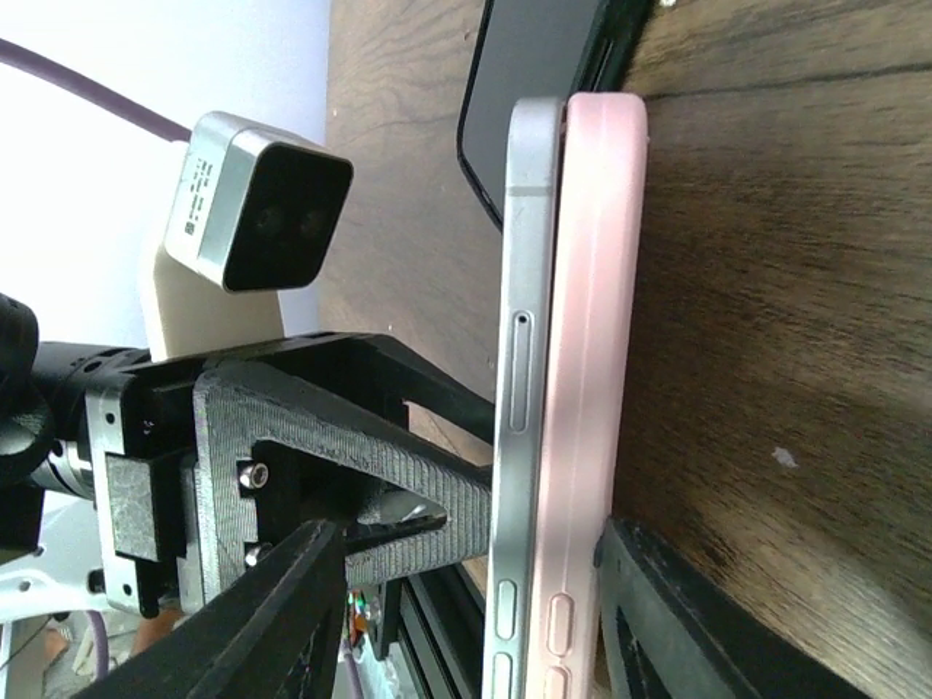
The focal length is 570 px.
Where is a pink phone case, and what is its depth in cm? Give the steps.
Pixel: (606, 124)
Edges: (546, 393), (620, 399)
Apparent size = sqrt((620 - 546)**2 + (399 - 393)**2) = 74 px
Physical size ~ 1.1 cm
Distance from the camera = focal length * physical size / apparent size = 570 * 1.1 / 74 = 8.5 cm
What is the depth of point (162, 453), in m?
0.139
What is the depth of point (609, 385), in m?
0.085
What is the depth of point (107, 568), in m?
0.141
